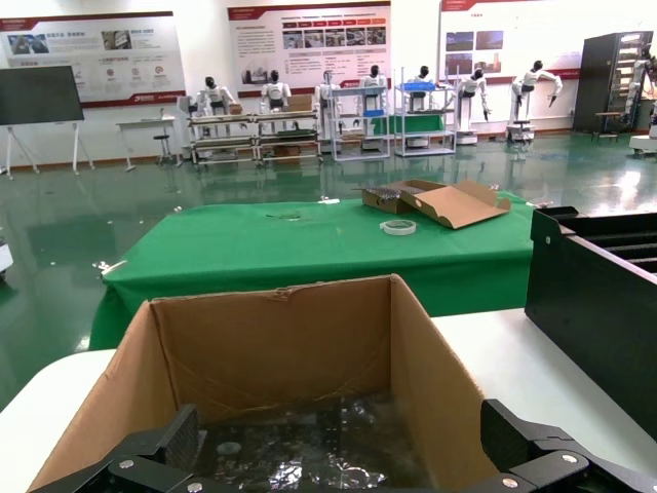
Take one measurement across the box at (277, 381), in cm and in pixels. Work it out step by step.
Actual size ≈ 25.2 cm
Opposite edges: (98, 381), (474, 382)
Size in the image = √((474 - 98)² + (382 - 381)²) = 376 px
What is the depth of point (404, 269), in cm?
88.9
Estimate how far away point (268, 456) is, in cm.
36.5
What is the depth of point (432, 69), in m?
7.085
